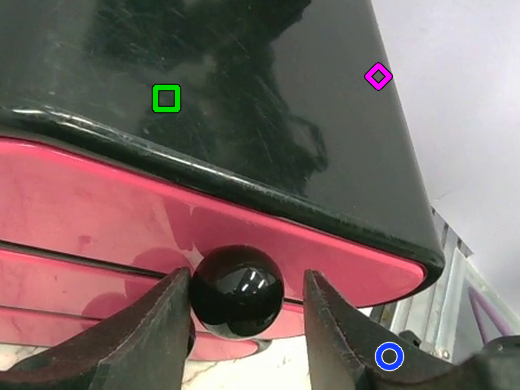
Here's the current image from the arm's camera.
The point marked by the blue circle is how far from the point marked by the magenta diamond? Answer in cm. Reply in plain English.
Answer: Around 16.3 centimetres.
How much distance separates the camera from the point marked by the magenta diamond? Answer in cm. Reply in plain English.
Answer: 21.1 centimetres or so.
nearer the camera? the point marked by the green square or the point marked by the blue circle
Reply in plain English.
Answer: The point marked by the blue circle, it seems.
